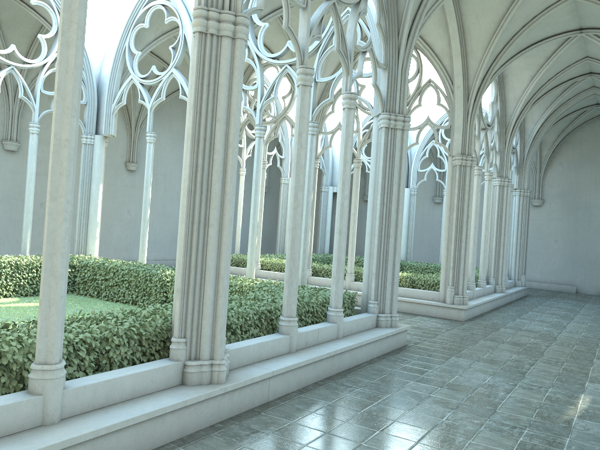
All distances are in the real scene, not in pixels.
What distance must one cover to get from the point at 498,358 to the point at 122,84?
36.5ft

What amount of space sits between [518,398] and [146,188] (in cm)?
938

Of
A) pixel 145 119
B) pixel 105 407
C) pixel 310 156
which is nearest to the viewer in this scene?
pixel 105 407

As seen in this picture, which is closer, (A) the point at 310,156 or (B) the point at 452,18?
(A) the point at 310,156

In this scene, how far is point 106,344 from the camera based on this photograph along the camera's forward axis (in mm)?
4927

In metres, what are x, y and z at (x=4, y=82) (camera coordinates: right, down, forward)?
(-8.97, -4.31, 15.76)

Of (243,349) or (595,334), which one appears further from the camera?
(595,334)

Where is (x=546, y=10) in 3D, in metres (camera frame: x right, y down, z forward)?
(5.80, -5.04, 12.23)

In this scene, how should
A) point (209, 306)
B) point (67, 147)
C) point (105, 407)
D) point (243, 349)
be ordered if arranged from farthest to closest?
point (243, 349) > point (209, 306) > point (105, 407) > point (67, 147)

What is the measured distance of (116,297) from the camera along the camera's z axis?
1135 cm

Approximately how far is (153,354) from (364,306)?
468 cm

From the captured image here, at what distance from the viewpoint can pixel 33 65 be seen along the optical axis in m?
12.3

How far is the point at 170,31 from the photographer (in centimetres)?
1407

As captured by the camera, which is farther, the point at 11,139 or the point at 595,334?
the point at 11,139

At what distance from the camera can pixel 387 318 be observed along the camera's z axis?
9.01 meters

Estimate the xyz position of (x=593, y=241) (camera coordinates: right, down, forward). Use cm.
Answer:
(1273, 72, 2255)

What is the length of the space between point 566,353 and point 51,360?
9000 mm

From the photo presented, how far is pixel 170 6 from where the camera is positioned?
1232 cm

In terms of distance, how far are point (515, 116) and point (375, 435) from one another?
554 inches

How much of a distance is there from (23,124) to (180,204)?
535 inches

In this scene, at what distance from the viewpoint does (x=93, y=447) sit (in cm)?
391

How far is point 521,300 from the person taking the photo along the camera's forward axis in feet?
60.1

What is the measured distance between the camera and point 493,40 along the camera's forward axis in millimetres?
12095
